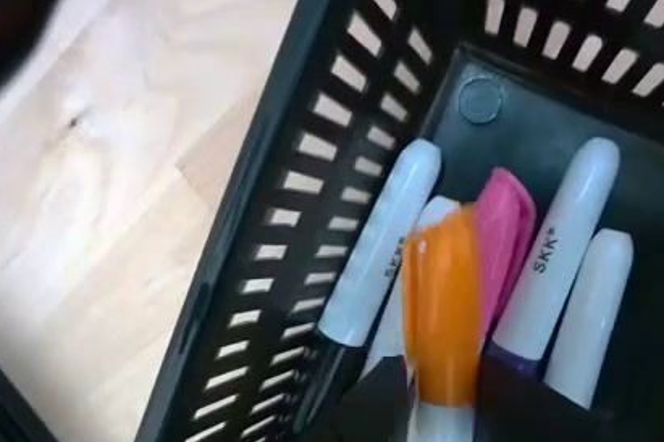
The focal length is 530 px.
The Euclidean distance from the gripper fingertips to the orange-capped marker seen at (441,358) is 1.3 centimeters.
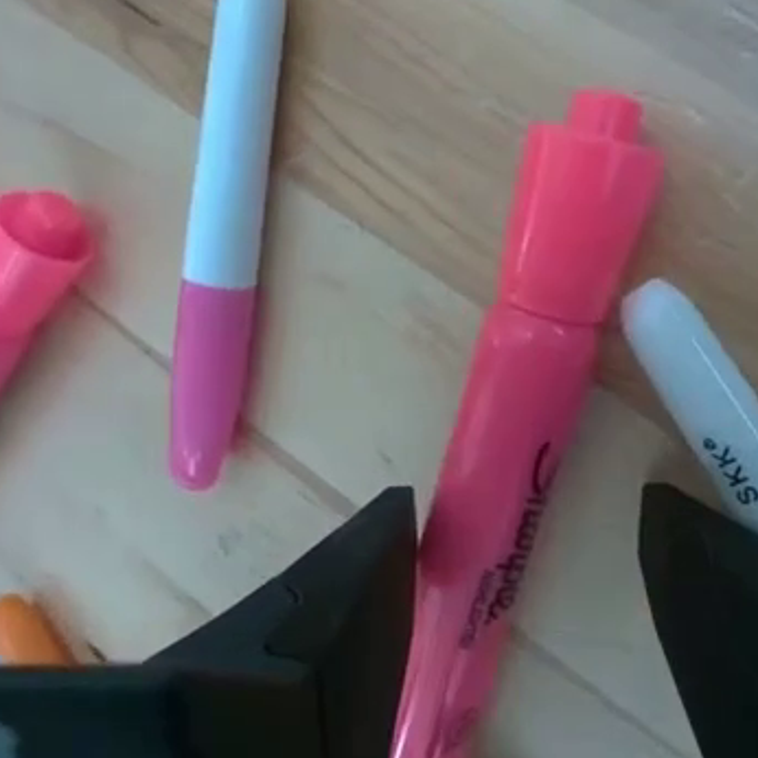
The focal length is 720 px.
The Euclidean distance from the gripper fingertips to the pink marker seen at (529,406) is 2.0 centimeters.
